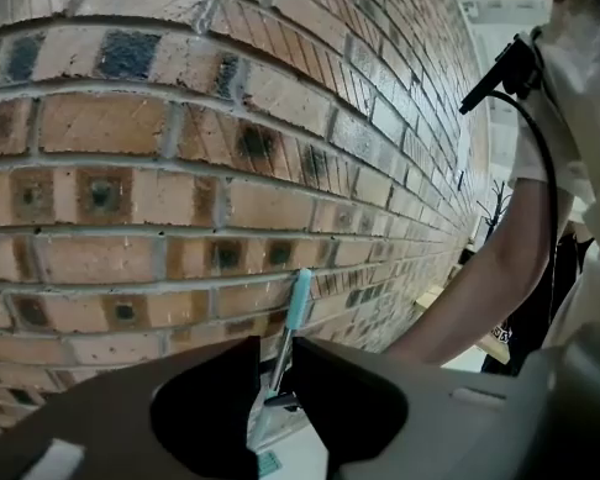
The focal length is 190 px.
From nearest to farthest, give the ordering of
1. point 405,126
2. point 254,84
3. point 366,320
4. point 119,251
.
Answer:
point 119,251
point 254,84
point 405,126
point 366,320

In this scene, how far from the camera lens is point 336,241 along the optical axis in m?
0.303

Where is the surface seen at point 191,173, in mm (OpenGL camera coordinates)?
(-94, 61, -143)

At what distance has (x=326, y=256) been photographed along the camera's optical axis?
0.990ft

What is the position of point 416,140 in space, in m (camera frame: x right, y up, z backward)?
(0.270, 0.227, -0.372)

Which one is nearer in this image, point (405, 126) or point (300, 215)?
point (300, 215)

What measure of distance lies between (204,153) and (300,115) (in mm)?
115

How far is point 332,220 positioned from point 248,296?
6.46 inches

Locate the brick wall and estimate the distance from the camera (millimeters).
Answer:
(121, 125), 93 millimeters

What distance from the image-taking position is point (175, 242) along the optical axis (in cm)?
15.3

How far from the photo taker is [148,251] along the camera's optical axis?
0.454 ft

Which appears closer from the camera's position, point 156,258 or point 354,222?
point 156,258

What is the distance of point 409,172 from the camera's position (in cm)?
38.9

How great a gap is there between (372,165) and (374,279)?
0.285 meters

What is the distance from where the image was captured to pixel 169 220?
0.144 m

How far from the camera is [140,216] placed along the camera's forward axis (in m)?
0.126

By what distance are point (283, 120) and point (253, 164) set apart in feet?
0.194

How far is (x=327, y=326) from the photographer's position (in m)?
0.401
